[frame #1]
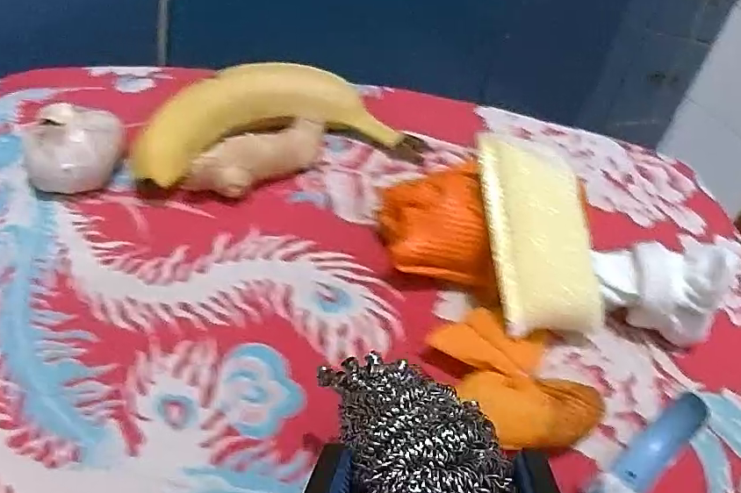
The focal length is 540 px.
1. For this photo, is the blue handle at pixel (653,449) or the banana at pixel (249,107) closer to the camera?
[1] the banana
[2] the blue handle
[2] the blue handle
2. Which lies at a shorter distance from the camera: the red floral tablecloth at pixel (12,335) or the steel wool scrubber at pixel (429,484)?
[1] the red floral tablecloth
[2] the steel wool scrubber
[2] the steel wool scrubber
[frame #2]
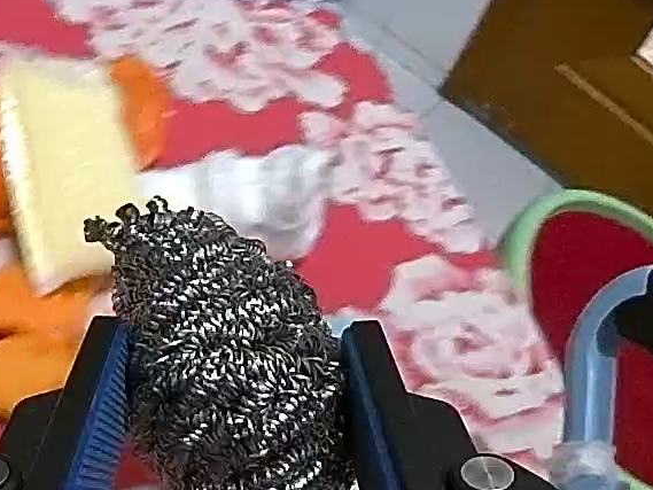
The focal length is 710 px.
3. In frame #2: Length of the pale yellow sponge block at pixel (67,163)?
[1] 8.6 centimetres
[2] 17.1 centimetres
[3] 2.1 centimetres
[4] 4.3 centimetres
[1] 8.6 centimetres
